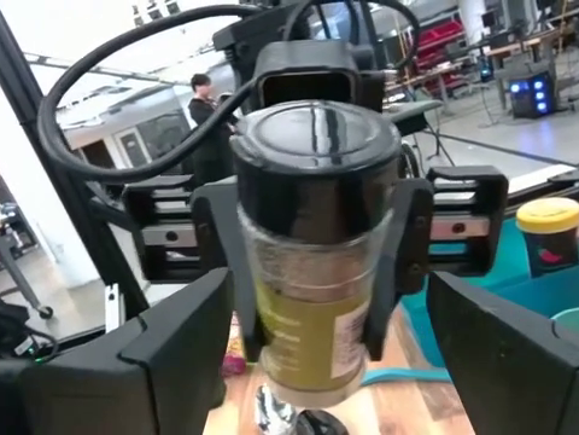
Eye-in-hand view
Give the straight-line distance between the black lid at (315, 146) and the tool tip.
A) 3.9 centimeters
B) 12.8 centimeters
C) 7.1 centimeters
A
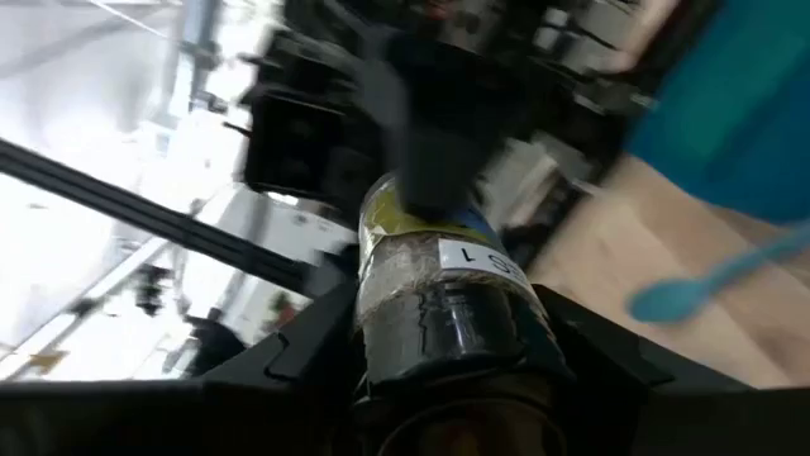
Give the straight-line distance between the teal spoon at (673, 298) and the tool tip.
A) 28.5 centimeters
B) 56.3 centimeters
A
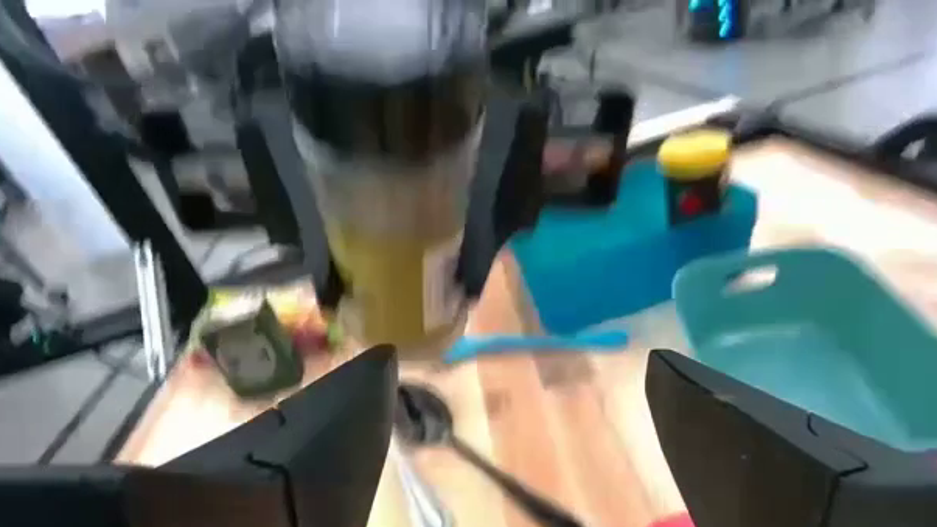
Give the straight-line distance between the black spoon at (423, 420) and the tool tip.
A) 53.1 centimeters
B) 25.2 centimeters
B
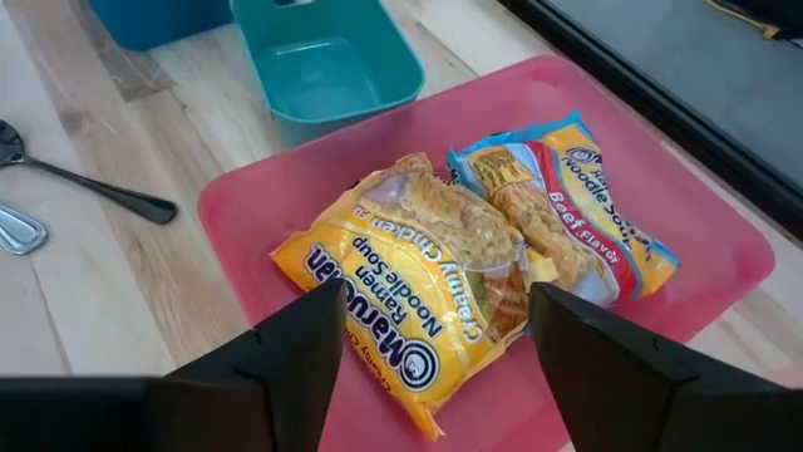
Give the straight-line distance between the yellow noodle packet at (422, 246) and the tool tip.
A) 11.3 centimeters
B) 15.9 centimeters
C) 5.7 centimeters
D) 8.0 centimeters
A
